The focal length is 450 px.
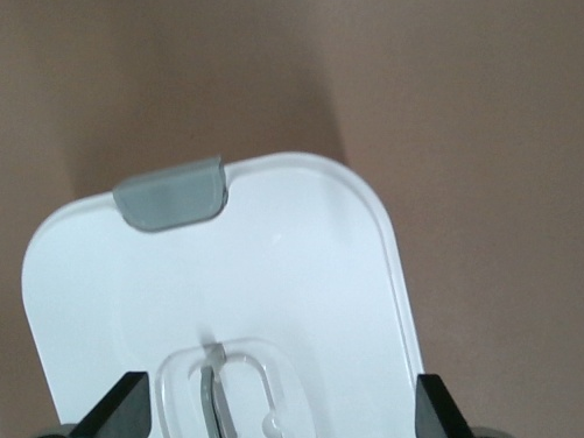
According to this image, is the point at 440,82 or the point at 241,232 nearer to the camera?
the point at 241,232

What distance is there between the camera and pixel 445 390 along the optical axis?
13.4 cm

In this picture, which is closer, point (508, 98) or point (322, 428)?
point (322, 428)

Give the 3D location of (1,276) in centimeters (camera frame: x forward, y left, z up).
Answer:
(45.9, 28.9, -5.8)

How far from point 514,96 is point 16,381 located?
55.7 cm

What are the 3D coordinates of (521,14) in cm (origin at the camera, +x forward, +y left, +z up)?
(37.0, -19.2, 17.1)

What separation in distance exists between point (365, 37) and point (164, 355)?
298mm

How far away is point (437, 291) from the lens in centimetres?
40.9

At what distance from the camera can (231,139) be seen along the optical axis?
0.412m

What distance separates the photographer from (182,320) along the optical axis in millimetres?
274

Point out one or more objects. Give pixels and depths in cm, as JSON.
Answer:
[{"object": "handle", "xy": [240, 426], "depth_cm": 28.2}, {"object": "clip", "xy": [171, 193], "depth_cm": 25.6}]

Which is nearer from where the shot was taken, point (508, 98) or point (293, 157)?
point (293, 157)

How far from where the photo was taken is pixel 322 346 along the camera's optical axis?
26.6 cm

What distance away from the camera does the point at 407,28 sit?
0.382m

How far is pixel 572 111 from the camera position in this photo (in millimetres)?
375

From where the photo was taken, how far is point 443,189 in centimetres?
39.7

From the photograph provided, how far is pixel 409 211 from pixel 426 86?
10.9 cm

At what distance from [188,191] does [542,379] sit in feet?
1.214
